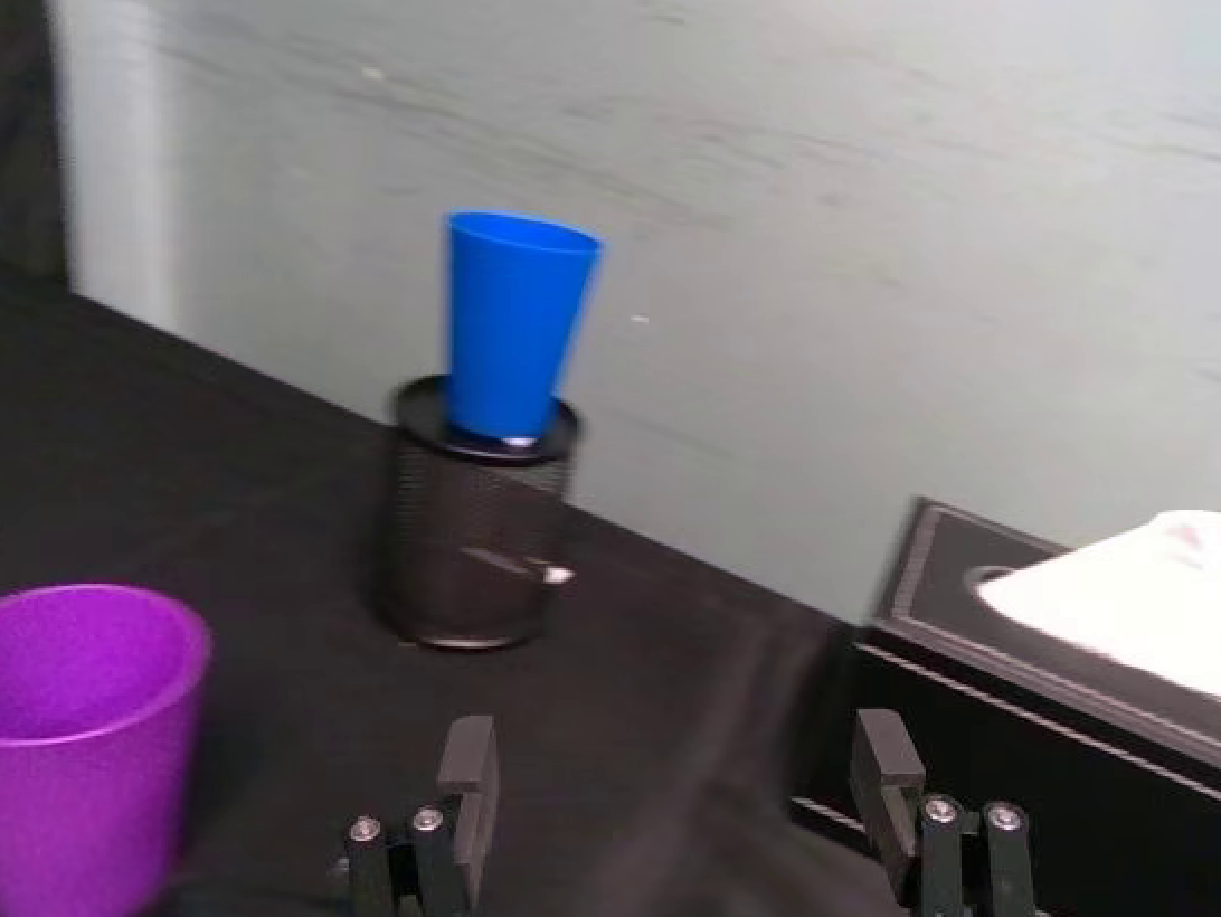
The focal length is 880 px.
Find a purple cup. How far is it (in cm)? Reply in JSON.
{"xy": [61, 745], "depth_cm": 20.1}
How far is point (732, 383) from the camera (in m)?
0.75
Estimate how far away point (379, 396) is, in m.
0.94
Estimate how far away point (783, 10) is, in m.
0.64
